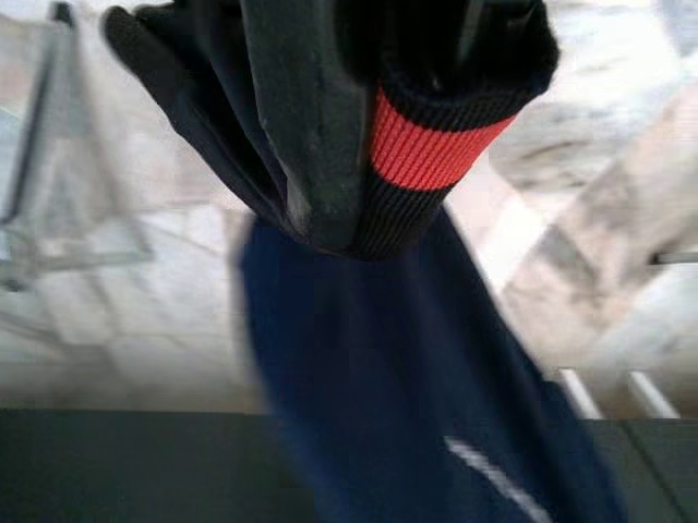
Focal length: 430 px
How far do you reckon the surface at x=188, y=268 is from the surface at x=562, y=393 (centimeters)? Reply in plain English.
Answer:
Close to 76.8 centimeters.
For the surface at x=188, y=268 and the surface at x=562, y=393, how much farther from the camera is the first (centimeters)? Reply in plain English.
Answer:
62.6 centimeters more distance.
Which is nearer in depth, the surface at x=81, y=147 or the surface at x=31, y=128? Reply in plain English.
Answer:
The surface at x=31, y=128, I think.
